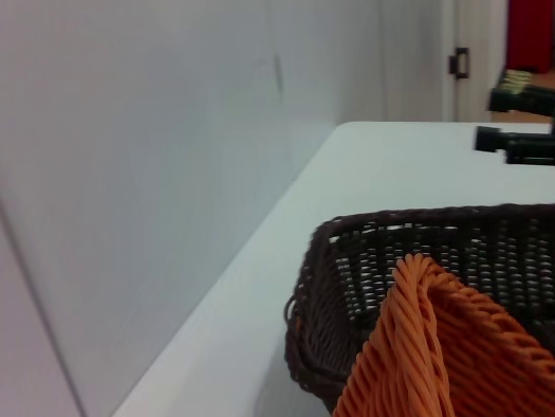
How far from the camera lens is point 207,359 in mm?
621

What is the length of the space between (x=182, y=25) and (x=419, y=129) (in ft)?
1.596

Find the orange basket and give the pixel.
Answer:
[455,367]

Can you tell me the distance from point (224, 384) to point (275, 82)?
0.405 metres

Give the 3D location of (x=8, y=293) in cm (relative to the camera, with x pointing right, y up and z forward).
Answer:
(-18.9, -6.0, 45.8)

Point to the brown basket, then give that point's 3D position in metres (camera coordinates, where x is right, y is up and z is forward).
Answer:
[455,251], at (0.162, -0.039, 0.591)

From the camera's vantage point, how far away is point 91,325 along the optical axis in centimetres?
54.0

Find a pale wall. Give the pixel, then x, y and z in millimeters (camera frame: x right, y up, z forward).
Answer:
(106, 156), at (-143, 44, 540)

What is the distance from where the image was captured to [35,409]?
1.603 ft

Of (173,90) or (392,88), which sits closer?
(173,90)

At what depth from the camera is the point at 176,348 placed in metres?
0.639

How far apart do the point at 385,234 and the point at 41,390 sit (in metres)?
0.316

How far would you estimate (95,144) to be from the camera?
1.728ft

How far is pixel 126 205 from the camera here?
56.8 cm

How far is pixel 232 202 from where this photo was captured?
2.444 ft

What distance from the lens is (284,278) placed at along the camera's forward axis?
2.339 feet

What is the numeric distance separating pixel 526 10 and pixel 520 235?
207.2cm

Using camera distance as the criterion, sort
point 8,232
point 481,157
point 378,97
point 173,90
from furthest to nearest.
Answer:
point 378,97, point 481,157, point 173,90, point 8,232

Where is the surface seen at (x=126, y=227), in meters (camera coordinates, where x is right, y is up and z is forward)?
(-0.134, -0.016, 0.571)

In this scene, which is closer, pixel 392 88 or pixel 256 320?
pixel 256 320
